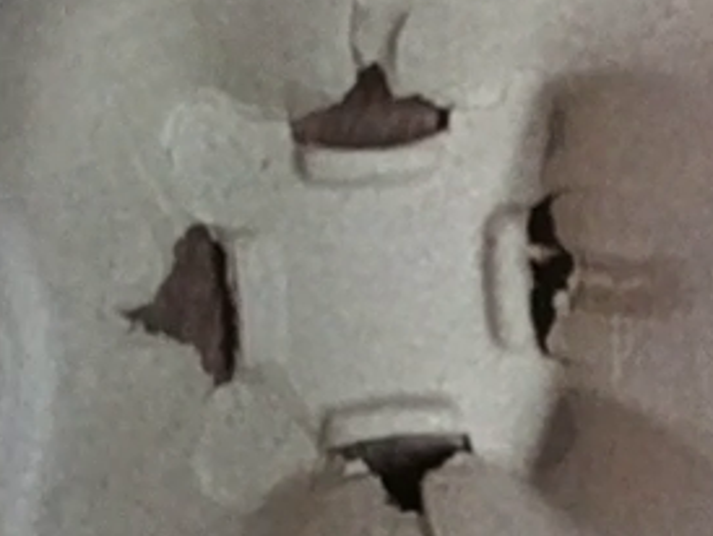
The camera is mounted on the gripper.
Weighing the spot at (x=394, y=521) against the spot at (x=58, y=316) for camera distance, the nearer is the spot at (x=58, y=316).
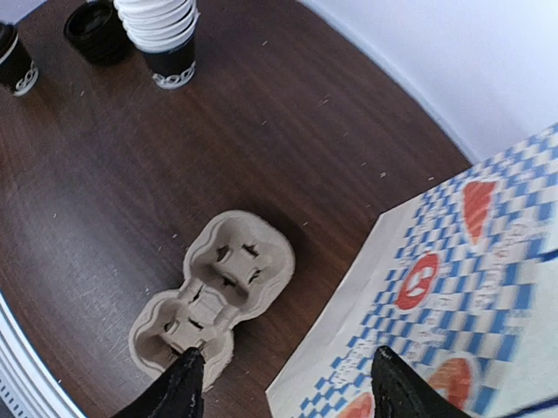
Weighing the spot at (x=436, y=265) against the spot at (x=386, y=133) for camera distance, the nearer is the spot at (x=436, y=265).
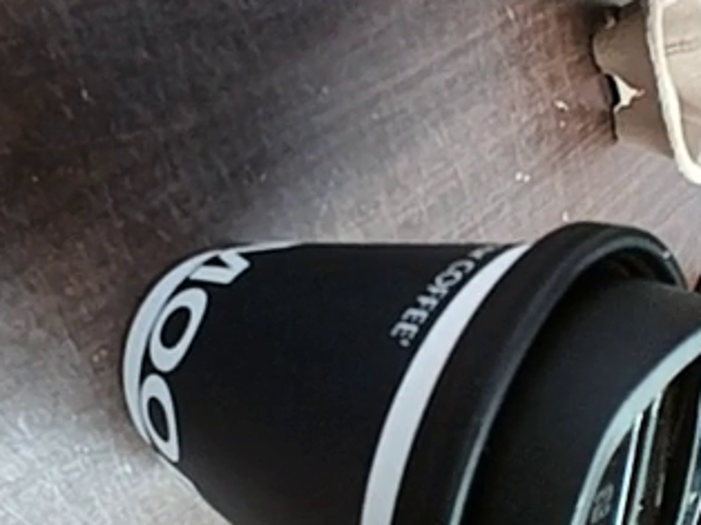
Weighing the spot at (x=32, y=77) against the spot at (x=255, y=206) for camera distance, the nearer is the spot at (x=32, y=77).
